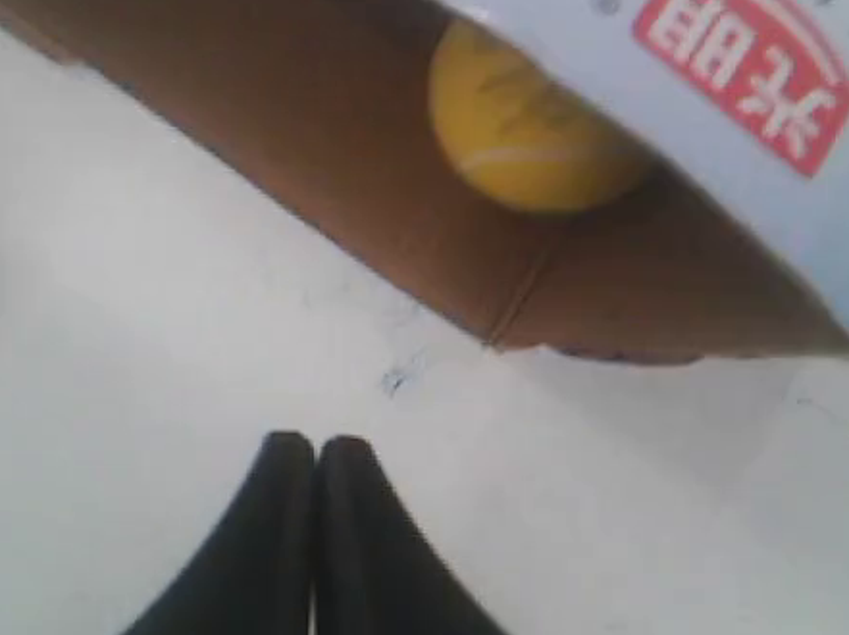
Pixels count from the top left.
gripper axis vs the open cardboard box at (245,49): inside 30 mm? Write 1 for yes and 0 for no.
0
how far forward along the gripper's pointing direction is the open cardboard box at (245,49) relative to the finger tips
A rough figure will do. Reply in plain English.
The fingertips would draw even with the open cardboard box at (245,49) after a forward move of 134 mm.
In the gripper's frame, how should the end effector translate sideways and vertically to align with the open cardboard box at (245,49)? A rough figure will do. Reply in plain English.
The sideways and vertical offset from the gripper's axis to the open cardboard box at (245,49) is 15 mm to the left and 38 mm up.
